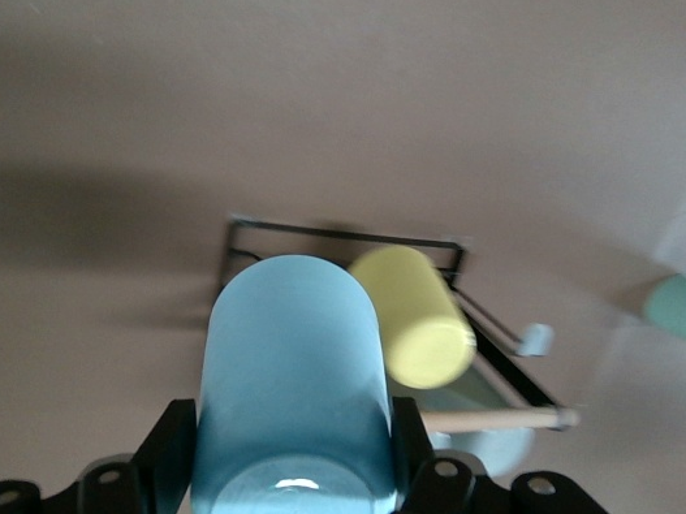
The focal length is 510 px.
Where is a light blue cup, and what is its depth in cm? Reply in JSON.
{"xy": [293, 458], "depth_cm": 11.9}
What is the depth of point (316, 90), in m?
0.396
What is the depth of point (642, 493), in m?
0.841
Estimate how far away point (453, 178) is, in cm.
47.1
